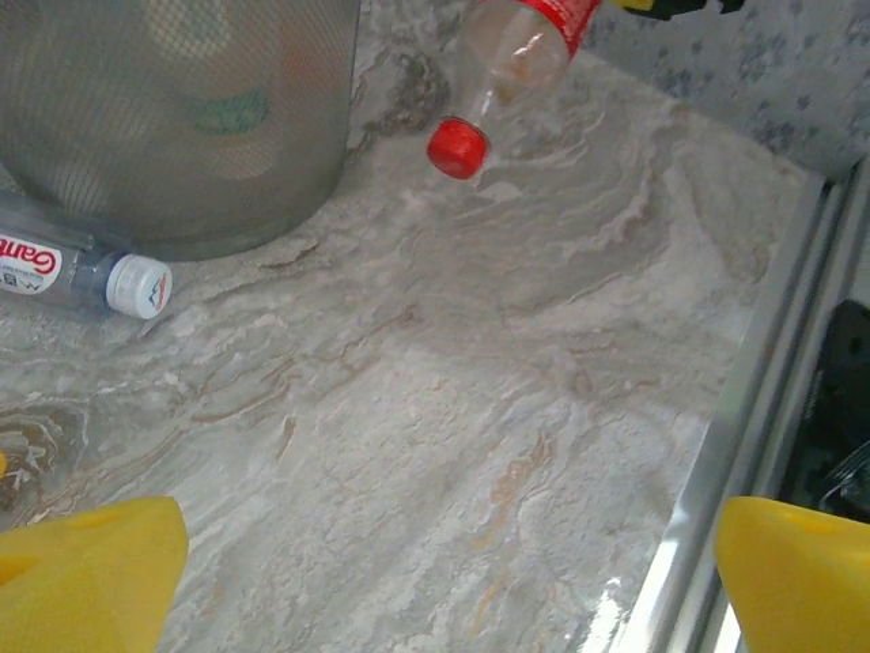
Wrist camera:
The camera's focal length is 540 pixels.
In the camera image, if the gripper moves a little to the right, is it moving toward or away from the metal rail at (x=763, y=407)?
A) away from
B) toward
B)
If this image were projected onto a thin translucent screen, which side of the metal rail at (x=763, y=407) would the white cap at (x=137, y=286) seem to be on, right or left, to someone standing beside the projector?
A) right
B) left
B)
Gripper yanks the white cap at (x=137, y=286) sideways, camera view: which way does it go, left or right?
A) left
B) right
B)
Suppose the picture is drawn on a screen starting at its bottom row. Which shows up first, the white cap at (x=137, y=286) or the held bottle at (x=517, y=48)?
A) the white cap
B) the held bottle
A)
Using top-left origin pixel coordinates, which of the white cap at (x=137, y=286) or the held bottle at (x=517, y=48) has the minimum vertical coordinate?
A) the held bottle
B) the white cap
A)
